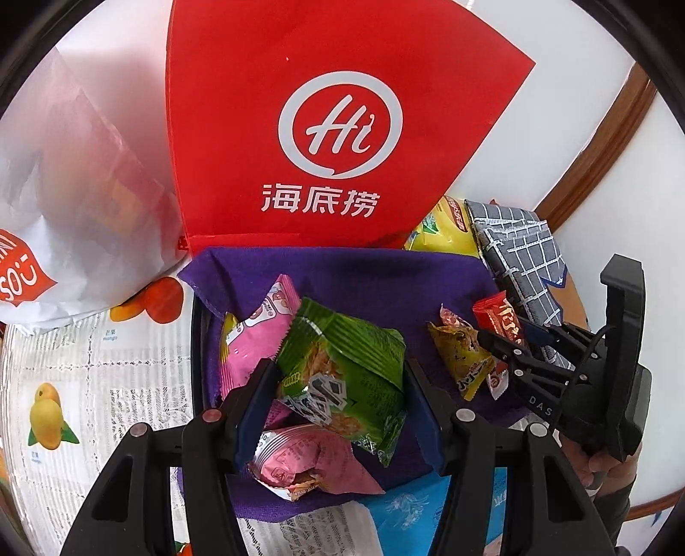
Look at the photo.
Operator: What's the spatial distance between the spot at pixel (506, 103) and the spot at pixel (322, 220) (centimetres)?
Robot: around 18.5cm
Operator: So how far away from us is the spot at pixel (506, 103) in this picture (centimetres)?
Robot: around 12.5cm
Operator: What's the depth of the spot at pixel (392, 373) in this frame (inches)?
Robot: around 3.8in
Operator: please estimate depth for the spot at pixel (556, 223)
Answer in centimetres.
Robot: around 45.4cm
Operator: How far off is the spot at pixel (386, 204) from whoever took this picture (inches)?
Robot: around 8.5in
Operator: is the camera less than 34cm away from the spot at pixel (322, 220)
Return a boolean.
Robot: true
